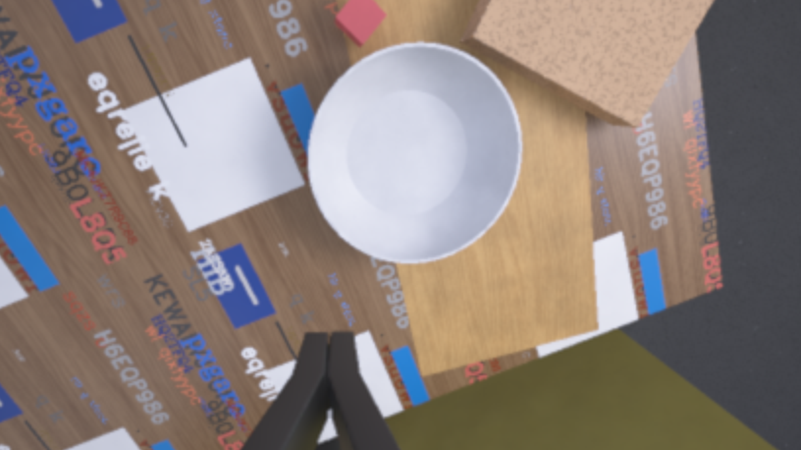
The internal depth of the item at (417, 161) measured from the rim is 4.5 cm.
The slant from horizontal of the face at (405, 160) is 0°.
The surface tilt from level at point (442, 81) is 36°.
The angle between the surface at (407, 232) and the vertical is 51°.
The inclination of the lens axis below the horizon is 71°.
